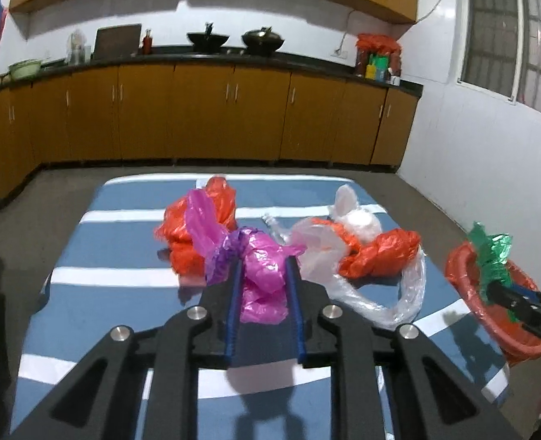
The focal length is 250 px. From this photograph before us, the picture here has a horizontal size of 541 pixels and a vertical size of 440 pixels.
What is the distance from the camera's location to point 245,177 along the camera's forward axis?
53.1 centimetres

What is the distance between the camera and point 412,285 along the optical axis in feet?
0.92

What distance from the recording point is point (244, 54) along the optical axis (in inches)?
59.97

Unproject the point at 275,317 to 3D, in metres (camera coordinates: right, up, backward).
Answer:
(0.003, -0.047, -0.116)

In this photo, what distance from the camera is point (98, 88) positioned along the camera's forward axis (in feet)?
3.98

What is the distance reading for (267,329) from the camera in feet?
0.81

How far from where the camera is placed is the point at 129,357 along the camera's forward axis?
0.190ft

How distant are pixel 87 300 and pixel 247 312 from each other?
0.760ft

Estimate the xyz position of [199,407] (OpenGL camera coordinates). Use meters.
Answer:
(-0.058, -0.160, -0.164)

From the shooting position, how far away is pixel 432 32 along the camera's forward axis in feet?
4.53

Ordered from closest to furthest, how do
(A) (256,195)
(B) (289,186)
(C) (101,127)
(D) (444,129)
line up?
(A) (256,195) < (B) (289,186) < (C) (101,127) < (D) (444,129)

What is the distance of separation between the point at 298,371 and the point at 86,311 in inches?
9.07

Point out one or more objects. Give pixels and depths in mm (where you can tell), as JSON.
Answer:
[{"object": "magenta plastic bag", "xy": [262, 276], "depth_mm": 107}, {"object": "blue striped table", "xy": [109, 288], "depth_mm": 247}, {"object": "basket", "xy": [468, 284], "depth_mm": 302}, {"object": "long clear bag", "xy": [402, 297]}, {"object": "window", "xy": [522, 49]}]

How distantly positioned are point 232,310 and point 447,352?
0.30m

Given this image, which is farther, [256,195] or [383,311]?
[256,195]

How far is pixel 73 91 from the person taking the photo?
1.16m

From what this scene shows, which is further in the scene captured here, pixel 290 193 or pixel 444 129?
pixel 444 129

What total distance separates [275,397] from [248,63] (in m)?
1.67
